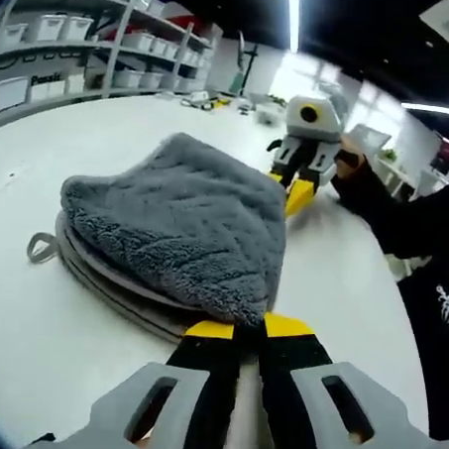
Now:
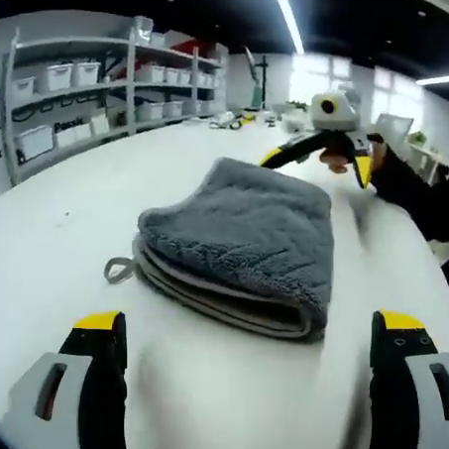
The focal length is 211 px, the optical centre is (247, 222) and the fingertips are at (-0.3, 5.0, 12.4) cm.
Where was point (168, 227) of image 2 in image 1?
[93, 202]
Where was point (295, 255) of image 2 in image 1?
[237, 258]
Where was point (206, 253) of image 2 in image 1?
[125, 241]
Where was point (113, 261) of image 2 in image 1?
[38, 236]
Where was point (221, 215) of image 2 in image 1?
[160, 197]
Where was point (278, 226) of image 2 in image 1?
[224, 220]
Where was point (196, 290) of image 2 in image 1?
[114, 287]
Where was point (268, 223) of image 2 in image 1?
[212, 215]
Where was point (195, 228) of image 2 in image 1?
[125, 208]
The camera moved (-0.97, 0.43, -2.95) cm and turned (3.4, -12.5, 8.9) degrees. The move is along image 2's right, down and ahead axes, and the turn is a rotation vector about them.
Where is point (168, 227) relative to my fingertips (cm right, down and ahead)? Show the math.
In image 1: (93, 202)
Lens distortion: too large to triangulate
Depth by eye ≈ 15.3 cm
Right of the camera ≈ -6.0 cm
Down from the camera ≈ 0.4 cm
From the fingertips = (right, down, depth) − fingertips = (-6.0, 0.4, 15.3) − (-0.3, 5.0, 12.4) = (-5.7, -4.6, 2.9) cm
Is that point where the fingertips would close? no
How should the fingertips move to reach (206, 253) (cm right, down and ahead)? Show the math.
In image 1: (125, 241)
Lens distortion: too large to triangulate
Depth by eye ≈ 13.3 cm
Right of the camera = (x − centre x) × depth / focal length = (206 − 247) × 13.3 / 211 = -2.6 cm
Down from the camera = (y − centre y) × depth / focal length = (253 − 222) × 13.3 / 211 = 2.0 cm
From the fingertips = (right, down, depth) − fingertips = (-2.6, 2.0, 13.3) − (-0.3, 5.0, 12.4) = (-2.3, -3.0, 0.9) cm
Is that point where the fingertips would close? no
